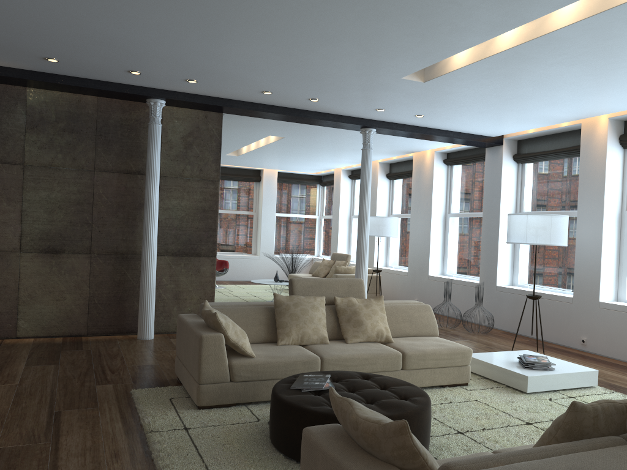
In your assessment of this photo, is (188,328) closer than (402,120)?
Yes

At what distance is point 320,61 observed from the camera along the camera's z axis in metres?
5.11

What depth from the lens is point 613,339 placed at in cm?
668

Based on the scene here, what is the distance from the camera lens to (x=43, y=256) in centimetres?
635

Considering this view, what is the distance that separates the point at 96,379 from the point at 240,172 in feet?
33.3

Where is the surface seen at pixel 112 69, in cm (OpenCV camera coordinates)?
(-210, -174, 569)

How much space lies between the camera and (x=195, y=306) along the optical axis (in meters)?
7.08

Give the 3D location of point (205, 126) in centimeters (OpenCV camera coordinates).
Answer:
(-141, -142, 708)

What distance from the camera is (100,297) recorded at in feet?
21.7

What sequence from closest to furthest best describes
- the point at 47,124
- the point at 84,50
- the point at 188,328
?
the point at 188,328
the point at 84,50
the point at 47,124

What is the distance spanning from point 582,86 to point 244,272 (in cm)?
1025

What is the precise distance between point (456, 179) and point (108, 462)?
27.3 ft

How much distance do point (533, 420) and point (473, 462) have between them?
2809 mm

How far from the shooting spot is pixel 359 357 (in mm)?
4584

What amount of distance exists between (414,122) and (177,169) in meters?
3.31

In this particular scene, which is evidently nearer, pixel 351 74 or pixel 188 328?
pixel 188 328

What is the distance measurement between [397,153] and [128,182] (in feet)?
18.4

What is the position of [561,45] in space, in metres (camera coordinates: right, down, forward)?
(2.02, -1.54, 4.41)

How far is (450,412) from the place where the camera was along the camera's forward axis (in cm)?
426

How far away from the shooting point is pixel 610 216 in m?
6.92

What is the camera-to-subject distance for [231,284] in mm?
13450

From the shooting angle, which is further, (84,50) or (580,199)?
(580,199)

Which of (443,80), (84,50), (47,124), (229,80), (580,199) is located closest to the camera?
(84,50)
